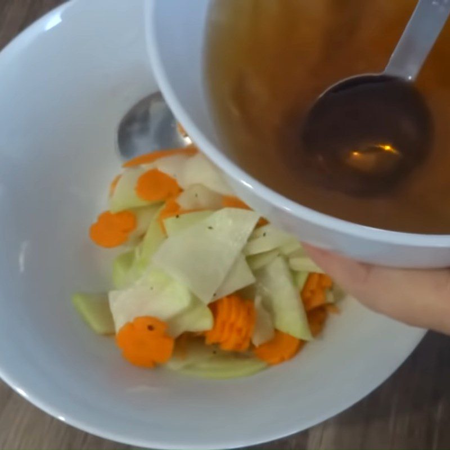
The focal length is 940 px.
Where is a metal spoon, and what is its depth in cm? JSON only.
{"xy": [149, 128], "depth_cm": 51.4}
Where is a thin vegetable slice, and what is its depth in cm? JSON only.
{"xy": [206, 251], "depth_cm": 44.5}
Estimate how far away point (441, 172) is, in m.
0.38
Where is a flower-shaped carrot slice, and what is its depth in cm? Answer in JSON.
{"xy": [145, 342], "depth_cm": 42.7}
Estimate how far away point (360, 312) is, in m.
0.45
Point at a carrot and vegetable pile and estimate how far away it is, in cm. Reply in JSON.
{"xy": [201, 273], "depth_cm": 43.7}
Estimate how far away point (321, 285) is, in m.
0.46
